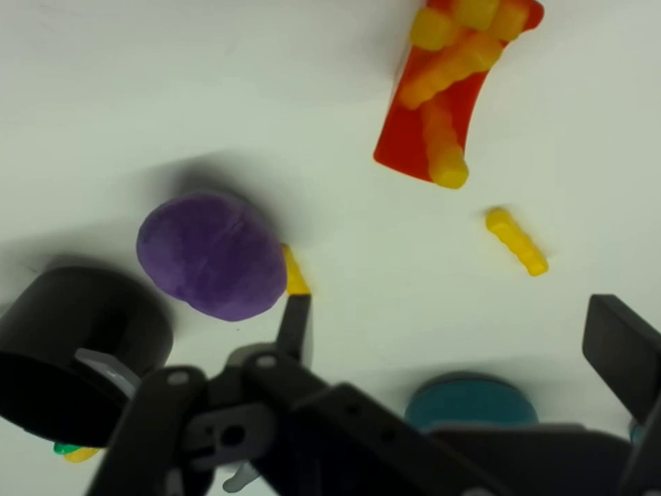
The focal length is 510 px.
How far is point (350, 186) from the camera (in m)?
0.29
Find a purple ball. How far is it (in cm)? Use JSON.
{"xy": [208, 245], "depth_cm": 26.6}
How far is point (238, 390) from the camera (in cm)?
11.2
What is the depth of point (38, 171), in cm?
30.8
